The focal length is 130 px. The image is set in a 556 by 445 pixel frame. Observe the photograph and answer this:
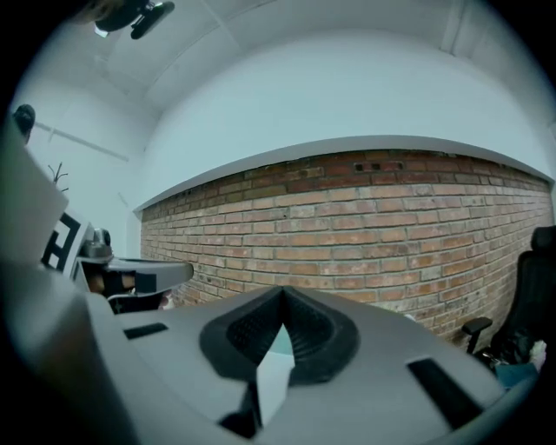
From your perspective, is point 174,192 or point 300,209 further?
point 174,192

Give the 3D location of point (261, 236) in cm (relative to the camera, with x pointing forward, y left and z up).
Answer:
(60.2, 10.3, -7.3)

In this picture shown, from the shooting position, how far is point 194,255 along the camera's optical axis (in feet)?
2.442

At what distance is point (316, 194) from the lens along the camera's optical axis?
1.785 feet

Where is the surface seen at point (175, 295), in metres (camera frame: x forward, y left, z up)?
(0.789, 0.864, -0.590)

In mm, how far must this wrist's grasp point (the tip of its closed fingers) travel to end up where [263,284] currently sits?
524

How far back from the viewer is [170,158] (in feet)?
2.393

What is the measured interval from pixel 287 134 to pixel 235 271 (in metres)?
0.670

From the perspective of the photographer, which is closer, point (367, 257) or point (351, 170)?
point (367, 257)

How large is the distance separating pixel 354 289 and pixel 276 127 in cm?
72.6

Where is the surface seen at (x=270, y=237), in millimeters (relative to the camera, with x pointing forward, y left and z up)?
(586, 57, -74)

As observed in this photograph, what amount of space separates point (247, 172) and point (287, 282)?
0.595 metres

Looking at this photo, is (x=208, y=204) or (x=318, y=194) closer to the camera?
(x=318, y=194)

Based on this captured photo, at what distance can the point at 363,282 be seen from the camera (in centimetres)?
43.5

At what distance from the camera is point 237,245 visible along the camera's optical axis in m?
0.638

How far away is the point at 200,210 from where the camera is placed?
2.535 feet

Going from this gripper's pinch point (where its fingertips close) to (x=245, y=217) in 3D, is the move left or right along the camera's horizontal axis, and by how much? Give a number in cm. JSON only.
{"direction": "left", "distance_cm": 18.3}

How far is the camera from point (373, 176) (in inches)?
18.62

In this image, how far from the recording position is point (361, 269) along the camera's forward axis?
44.5 centimetres

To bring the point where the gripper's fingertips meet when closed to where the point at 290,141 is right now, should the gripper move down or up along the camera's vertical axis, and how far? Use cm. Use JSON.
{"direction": "up", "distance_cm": 35.6}

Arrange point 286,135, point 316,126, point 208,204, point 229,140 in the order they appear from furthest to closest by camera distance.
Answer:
point 208,204 > point 229,140 > point 286,135 > point 316,126

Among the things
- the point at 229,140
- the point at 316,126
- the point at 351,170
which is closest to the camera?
the point at 316,126

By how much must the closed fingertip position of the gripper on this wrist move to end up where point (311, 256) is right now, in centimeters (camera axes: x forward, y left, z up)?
(41.0, -12.2, -9.2)

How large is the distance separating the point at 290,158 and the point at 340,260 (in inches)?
18.62

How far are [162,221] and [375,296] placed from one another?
1618mm

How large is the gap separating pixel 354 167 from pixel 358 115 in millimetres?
213

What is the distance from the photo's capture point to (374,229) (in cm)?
44.9
